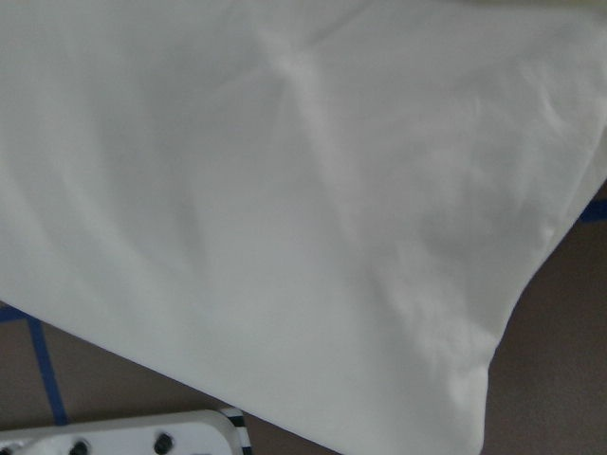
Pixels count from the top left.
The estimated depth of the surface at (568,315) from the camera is 9.0 in.
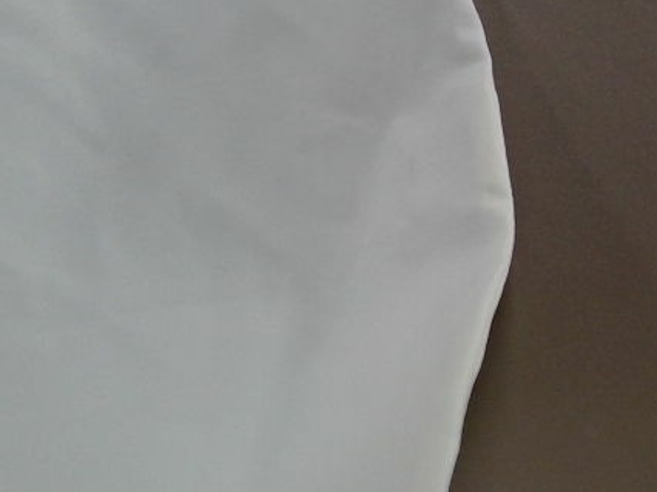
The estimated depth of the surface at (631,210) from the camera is 8.5 in.
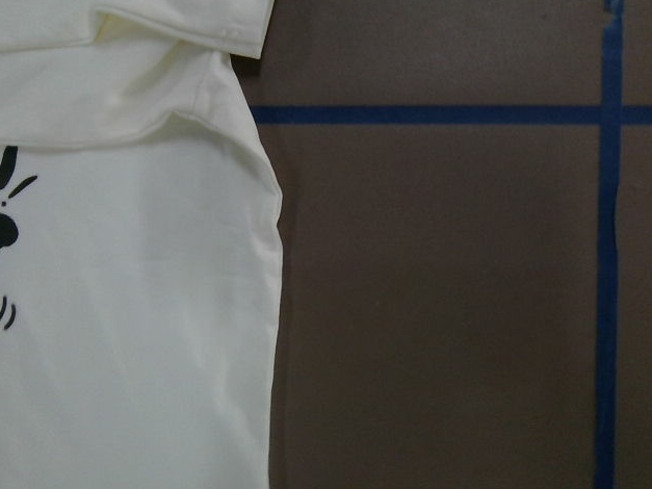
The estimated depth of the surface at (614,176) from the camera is 9.5 in.
